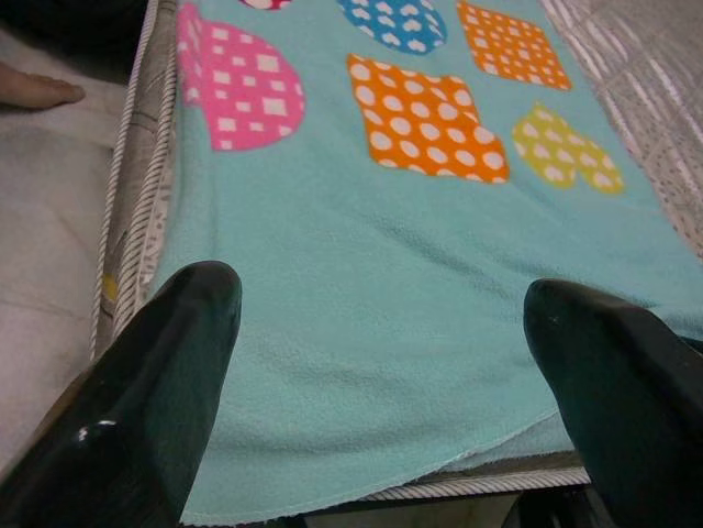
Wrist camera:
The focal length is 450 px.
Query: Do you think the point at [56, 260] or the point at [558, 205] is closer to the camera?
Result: That would be the point at [558, 205].
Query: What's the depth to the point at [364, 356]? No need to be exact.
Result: Looks like 265 millimeters.
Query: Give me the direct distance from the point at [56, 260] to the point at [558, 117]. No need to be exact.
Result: Around 741 millimeters.
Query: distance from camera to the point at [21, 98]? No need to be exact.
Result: Estimated at 751 millimeters.
